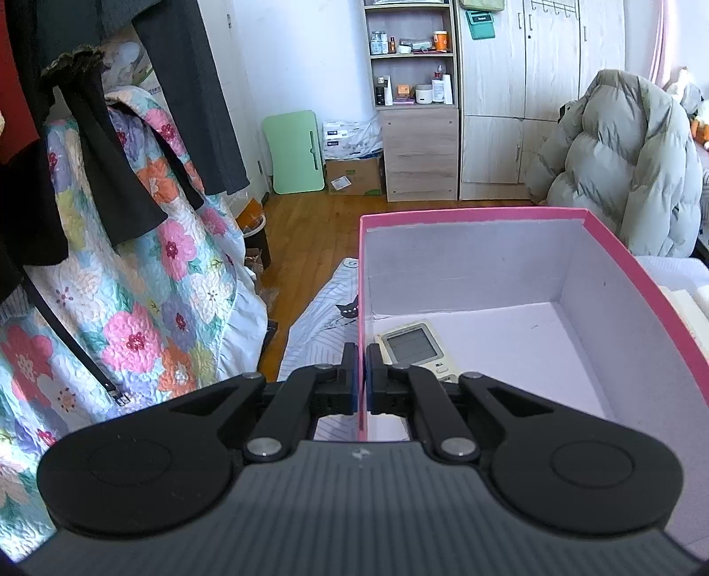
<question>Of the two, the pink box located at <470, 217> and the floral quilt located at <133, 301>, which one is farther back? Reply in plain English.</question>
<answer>That's the floral quilt.</answer>
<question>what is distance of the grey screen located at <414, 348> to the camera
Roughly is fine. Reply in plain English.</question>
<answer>Around 263 mm.</answer>
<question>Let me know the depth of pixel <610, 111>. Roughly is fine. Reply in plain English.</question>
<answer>Around 678 mm.</answer>
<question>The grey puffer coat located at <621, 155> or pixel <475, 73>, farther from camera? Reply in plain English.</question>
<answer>Pixel <475, 73>, I'd say.</answer>
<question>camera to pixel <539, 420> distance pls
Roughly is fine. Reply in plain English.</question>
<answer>61 mm or so.</answer>
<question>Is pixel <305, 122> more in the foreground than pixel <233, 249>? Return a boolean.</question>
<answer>false</answer>
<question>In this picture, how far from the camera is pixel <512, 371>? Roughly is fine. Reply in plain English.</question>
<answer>Close to 247 mm.</answer>
